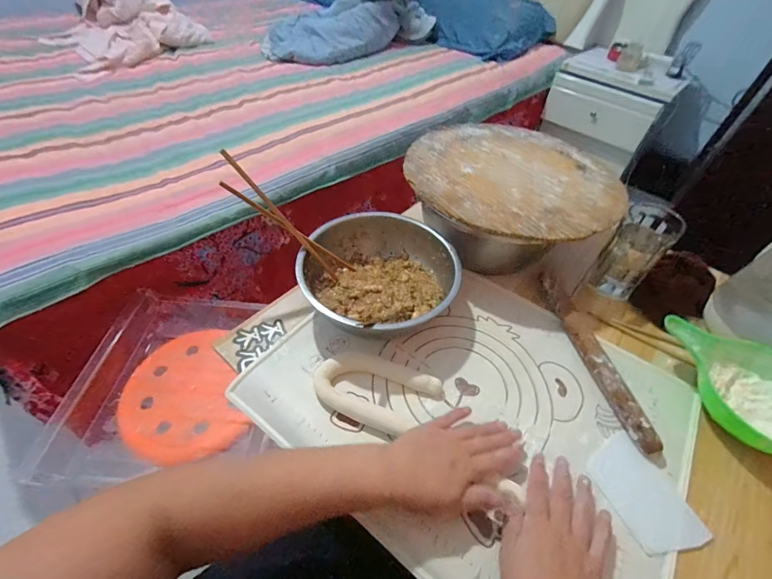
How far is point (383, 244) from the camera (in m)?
0.498
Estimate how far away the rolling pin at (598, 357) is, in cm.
50.2
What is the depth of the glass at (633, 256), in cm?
55.5
